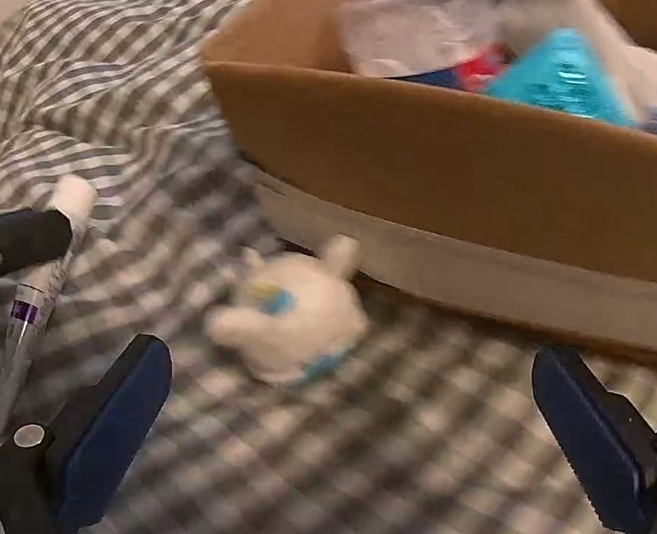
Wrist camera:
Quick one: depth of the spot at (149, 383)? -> 9.7 cm
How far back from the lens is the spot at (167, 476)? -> 14.9 cm
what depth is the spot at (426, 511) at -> 13.3 cm
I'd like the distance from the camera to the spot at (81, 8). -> 31.7 cm
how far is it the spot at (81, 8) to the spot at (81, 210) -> 27.8 cm
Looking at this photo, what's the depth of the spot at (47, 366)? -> 16.3 cm
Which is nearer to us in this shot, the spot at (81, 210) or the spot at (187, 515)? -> The spot at (187, 515)
